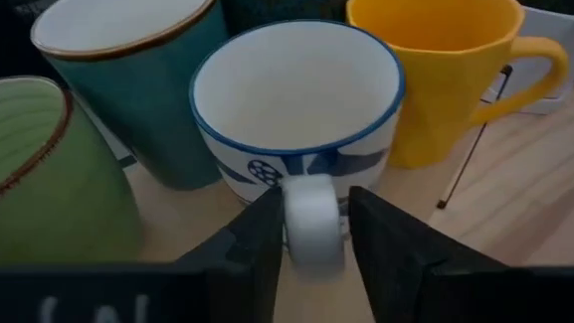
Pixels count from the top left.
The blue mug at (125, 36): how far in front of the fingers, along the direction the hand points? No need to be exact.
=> 5 cm more.
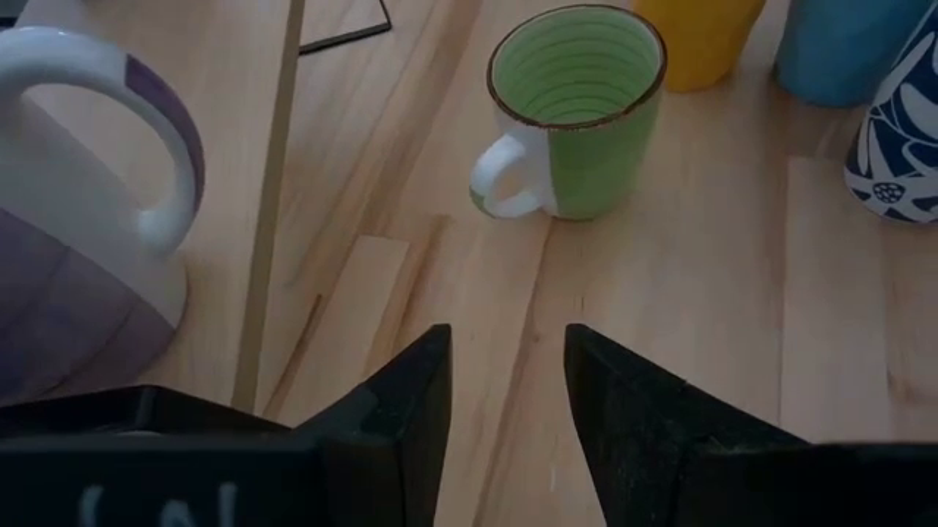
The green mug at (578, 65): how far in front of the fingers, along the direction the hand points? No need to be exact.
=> 19 cm more.
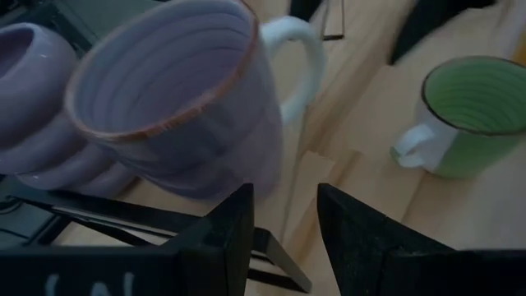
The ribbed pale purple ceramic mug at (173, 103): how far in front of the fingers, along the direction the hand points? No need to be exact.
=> 6 cm more.
